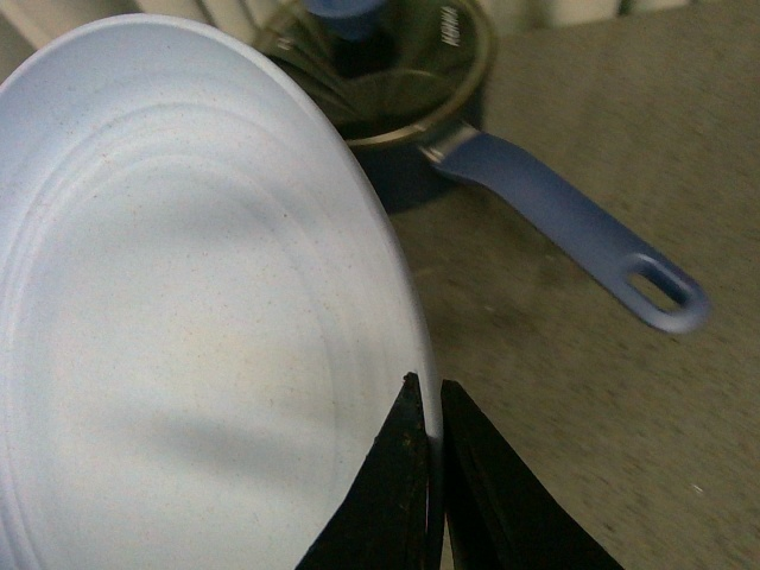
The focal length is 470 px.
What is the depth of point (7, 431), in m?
0.179
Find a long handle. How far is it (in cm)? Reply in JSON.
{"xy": [602, 246], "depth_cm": 22.7}
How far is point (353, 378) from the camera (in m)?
0.117
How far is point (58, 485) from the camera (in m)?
0.169
